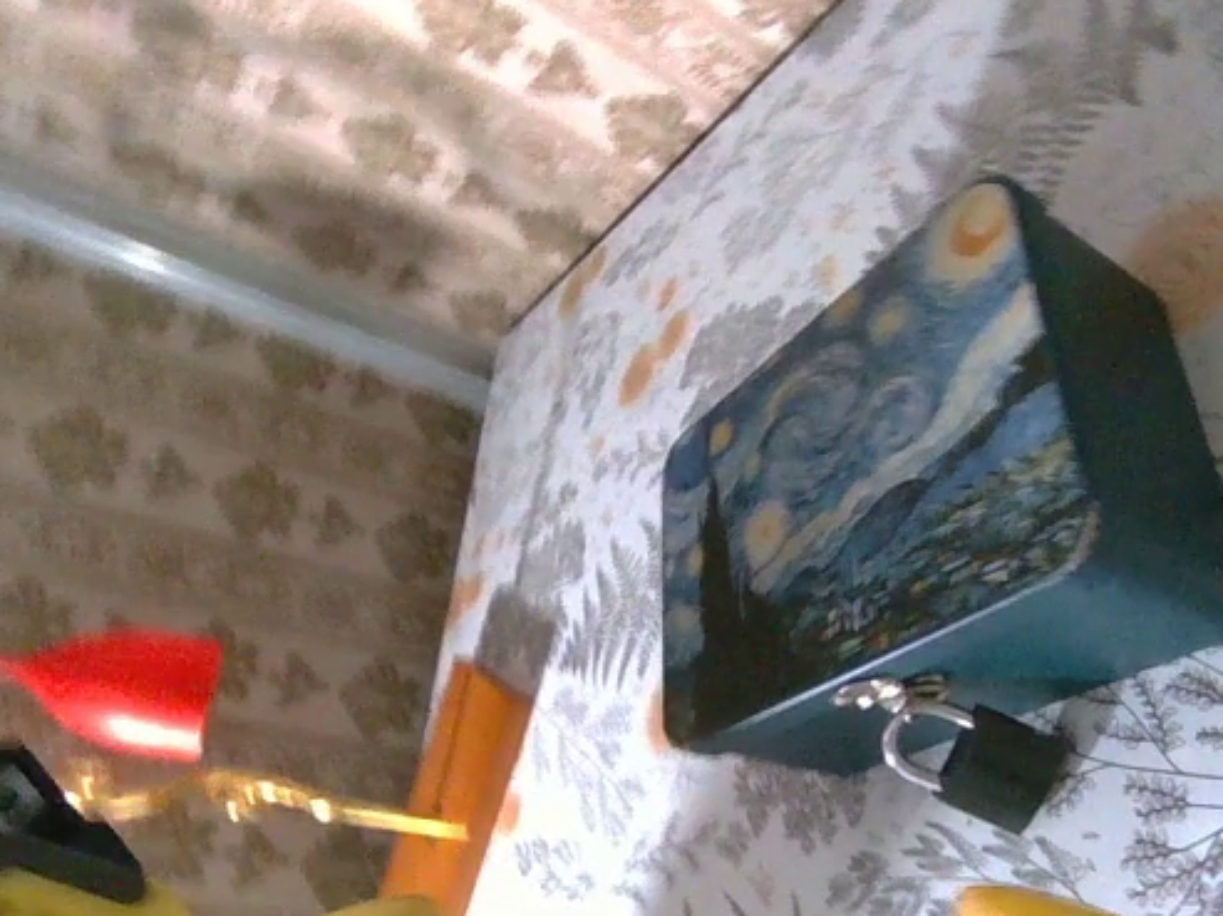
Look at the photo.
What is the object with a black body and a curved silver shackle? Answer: It is a padlock.
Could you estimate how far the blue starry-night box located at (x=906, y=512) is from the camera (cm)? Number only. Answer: 27
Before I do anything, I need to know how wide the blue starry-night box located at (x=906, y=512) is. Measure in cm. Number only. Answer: 19
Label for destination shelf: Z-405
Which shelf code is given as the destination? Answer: The destination shelf code is Z-405.
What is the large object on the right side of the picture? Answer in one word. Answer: Box
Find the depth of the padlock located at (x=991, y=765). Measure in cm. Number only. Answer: 28
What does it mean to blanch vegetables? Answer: Boil briefly, then cool in ice water
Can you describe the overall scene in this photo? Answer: A tilted, slightly blurry view shows a dark teal box with a swirling night-sky painting on its lid, resting on a white surface printed with grey plants and orange spots. A lock hangs from the front of the box. On the left are a patterned brown and beige backdrop, a bright red object, a shiny gold-coloured piece and an orange strip.
